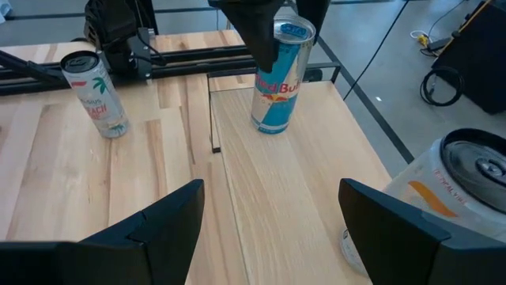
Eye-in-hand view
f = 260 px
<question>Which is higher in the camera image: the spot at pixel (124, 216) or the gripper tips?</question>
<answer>The gripper tips</answer>
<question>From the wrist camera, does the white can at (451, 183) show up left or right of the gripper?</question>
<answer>right</answer>
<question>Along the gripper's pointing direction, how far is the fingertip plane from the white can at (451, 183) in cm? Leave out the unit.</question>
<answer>2.1</answer>
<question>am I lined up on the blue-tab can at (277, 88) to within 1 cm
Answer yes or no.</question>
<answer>No</answer>
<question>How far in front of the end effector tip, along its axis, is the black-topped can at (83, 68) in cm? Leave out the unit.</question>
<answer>29.8</answer>
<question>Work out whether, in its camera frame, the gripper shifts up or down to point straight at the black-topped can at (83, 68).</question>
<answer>up</answer>
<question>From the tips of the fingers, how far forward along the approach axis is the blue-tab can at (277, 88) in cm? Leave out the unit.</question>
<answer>18.1</answer>
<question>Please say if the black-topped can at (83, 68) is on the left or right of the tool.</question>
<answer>left</answer>
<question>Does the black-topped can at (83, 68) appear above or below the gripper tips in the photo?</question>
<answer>Above</answer>
